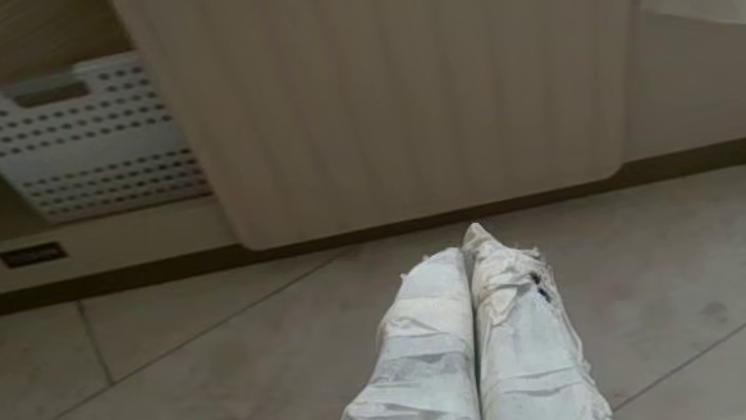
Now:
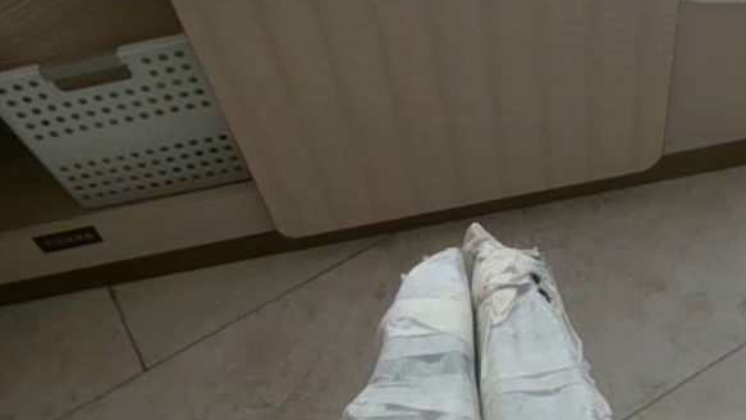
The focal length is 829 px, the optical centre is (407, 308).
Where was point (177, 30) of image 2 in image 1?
[131, 47]
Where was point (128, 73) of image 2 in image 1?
[86, 89]
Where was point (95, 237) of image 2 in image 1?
[59, 252]
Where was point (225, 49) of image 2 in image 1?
[178, 65]
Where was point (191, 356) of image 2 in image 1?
[157, 370]
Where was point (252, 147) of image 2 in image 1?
[211, 162]
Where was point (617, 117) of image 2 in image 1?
[575, 126]
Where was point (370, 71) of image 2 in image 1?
[325, 84]
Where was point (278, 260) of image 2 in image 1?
[242, 273]
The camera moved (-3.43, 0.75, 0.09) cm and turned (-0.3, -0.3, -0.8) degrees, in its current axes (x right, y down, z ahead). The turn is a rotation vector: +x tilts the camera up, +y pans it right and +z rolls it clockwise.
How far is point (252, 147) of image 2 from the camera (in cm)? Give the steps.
In image 1: (211, 162)
Lens distortion: small
Without the rotation = (211, 162) rotated by (0.3, 0.3, 0.8) degrees = (217, 155)
Parallax in x = 217 - 252 = -35 px
Pixels from centre = 217 - 407 = -190 px
Depth = (focal length × move right - pixels from centre × move ahead) / parallax = (829 × (-3.43) - (-190) × 0.09) / (-35) = (-2843.47 - (-17.1)) / (-35) = -2826.37 / (-35) = 80.8 cm
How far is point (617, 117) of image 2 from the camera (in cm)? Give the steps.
In image 1: (575, 126)
Lens distortion: small
Without the rotation = (575, 126) rotated by (0.3, 0.3, 0.8) degrees = (582, 124)
Parallax in x = 582 - 617 = -35 px
Pixels from centre = 582 - 407 = 175 px
Depth = (focal length × move right - pixels from centre × move ahead) / parallax = (829 × (-3.43) - 175 × 0.09) / (-35) = (-2843.47 - 15.75) / (-35) = -2859.22 / (-35) = 81.7 cm
